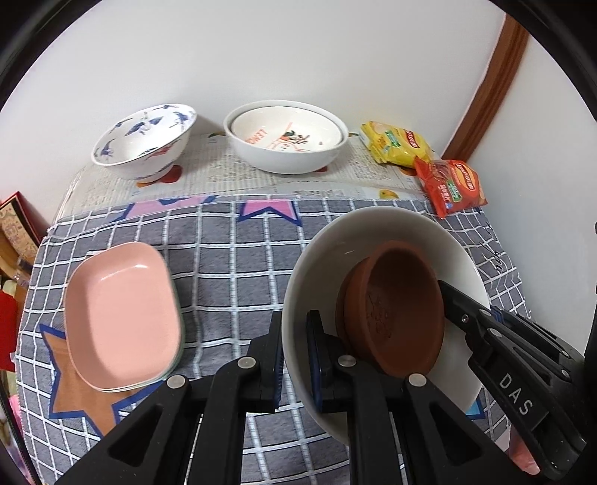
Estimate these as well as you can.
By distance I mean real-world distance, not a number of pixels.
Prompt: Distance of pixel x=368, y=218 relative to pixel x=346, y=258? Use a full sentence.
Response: The vector from pixel x=346, y=258 to pixel x=368, y=218 has a length of 1.0 in.

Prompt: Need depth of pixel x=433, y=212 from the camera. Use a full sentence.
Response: The camera sees pixel x=433, y=212 at a depth of 13.8 in.

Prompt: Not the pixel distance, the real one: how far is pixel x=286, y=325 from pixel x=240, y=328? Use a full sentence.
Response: In the real scene, pixel x=286, y=325 and pixel x=240, y=328 are separated by 5.5 in, point to point.

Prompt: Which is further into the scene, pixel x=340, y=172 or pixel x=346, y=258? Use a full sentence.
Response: Comparing how far pixel x=340, y=172 and pixel x=346, y=258 are from the camera, the farther is pixel x=340, y=172.

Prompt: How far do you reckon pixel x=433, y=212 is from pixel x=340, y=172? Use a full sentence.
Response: The distance of pixel x=433, y=212 from pixel x=340, y=172 is about 7.2 in.

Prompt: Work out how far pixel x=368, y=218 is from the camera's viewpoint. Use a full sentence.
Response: The scene depth at pixel x=368, y=218 is 4.5 in.

